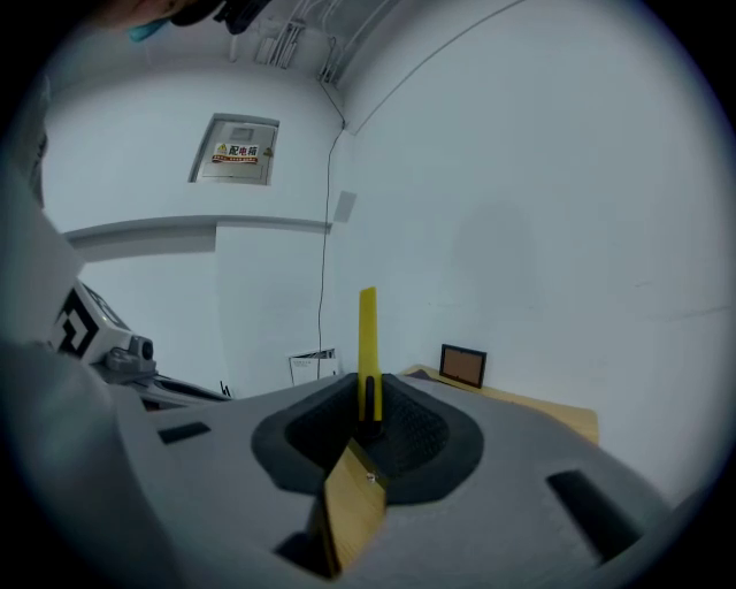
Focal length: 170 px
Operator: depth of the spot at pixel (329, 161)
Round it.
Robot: 101 cm
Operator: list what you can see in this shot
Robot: A grey gripper with yellow pieces at its center, a box with a black-and-white marker, a wall panel with a sign, a dark-framed rectangle, a wooden surface and white walls.
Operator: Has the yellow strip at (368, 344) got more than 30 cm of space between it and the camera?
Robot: no
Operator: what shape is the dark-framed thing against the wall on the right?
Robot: Rectangular, with flat sides
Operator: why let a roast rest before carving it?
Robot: Resting lets the juices settle back into the meat so less runs out when you cut it.
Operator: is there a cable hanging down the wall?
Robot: Yes, a thin dark cable runs down the wall near the corner.
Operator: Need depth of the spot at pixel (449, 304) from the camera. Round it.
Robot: 54 cm
